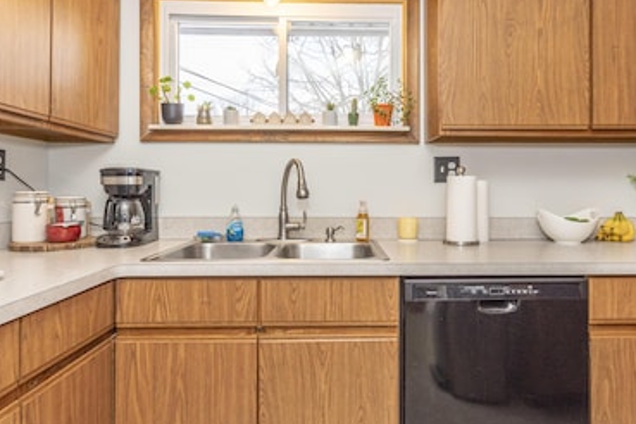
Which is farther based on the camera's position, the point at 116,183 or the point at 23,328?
the point at 116,183

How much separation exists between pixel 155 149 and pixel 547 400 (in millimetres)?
1899

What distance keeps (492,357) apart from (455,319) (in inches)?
6.6

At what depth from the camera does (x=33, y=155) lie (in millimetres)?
2666

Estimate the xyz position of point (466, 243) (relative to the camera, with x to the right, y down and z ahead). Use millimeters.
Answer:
(595, 128, 2348)

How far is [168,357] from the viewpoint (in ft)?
6.40

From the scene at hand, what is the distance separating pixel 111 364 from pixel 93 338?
0.54ft

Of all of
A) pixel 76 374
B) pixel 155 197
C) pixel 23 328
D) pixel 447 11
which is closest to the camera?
pixel 23 328

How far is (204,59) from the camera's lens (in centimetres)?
277

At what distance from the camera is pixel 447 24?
7.31 ft

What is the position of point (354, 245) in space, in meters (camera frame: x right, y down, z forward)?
(0.15, 0.14, 2.47)

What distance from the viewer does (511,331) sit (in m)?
1.84

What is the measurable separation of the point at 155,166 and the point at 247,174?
1.29 feet

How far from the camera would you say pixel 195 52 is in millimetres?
2774

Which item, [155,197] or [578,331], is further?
[155,197]

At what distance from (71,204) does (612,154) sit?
2279 mm

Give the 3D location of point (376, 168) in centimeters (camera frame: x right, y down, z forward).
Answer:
(26, -19, 266)

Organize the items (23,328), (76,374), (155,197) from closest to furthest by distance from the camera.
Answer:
(23,328) < (76,374) < (155,197)

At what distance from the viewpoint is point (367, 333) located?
190cm

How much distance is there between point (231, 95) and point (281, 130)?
0.98 feet

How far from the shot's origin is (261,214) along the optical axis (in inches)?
106

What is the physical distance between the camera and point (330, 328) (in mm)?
1915

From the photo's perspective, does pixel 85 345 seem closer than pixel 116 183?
Yes
